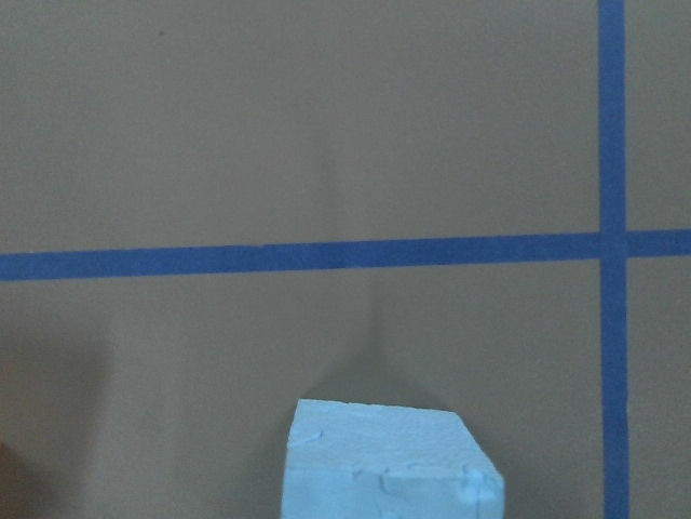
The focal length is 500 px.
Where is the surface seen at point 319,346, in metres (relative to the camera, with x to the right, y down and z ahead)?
(-0.010, 0.032, 0.187)

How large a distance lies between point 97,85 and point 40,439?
0.13m

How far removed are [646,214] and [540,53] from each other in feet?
0.24

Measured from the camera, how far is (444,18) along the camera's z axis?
18.3cm

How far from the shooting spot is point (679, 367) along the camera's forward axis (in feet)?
0.63

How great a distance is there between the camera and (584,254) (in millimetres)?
188

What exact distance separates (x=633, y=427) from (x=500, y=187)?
106mm

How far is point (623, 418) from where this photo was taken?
191 millimetres

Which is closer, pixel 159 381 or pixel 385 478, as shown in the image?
pixel 385 478

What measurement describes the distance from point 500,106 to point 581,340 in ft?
0.30

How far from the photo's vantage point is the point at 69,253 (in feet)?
0.60

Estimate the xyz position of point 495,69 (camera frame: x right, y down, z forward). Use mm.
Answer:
(55, -70, 184)

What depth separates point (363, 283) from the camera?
186 millimetres

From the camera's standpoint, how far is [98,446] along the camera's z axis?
18.6 centimetres

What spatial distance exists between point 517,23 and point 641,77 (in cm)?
5.1

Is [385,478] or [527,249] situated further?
[527,249]

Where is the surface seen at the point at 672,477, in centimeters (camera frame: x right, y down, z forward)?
(12.7, 8.4, 19.3)

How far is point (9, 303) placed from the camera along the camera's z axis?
182 millimetres

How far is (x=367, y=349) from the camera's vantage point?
187 mm

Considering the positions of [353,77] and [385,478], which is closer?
[385,478]

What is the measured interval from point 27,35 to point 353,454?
18.2cm
